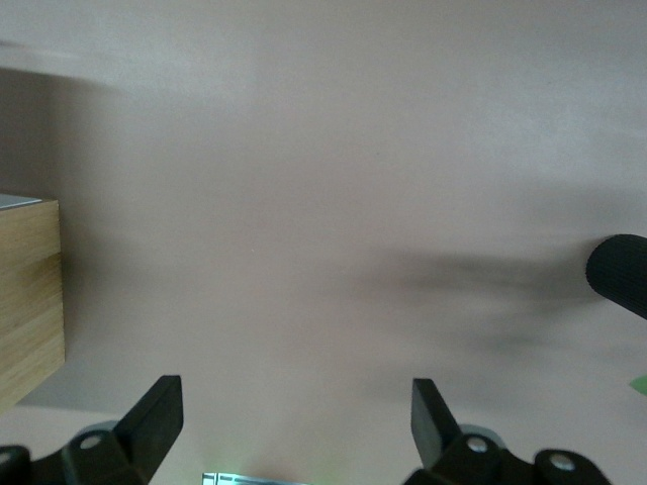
The camera depth at the surface at (584, 311) is 57.1 cm.
The depth of the surface at (395, 201) is 53.4 cm.
The estimated depth of the surface at (86, 185) from the camera is 53.4 cm.
The range from the camera to the surface at (278, 137) is 51.5 cm.
The surface at (278, 395) sits 61.0 cm from the camera.
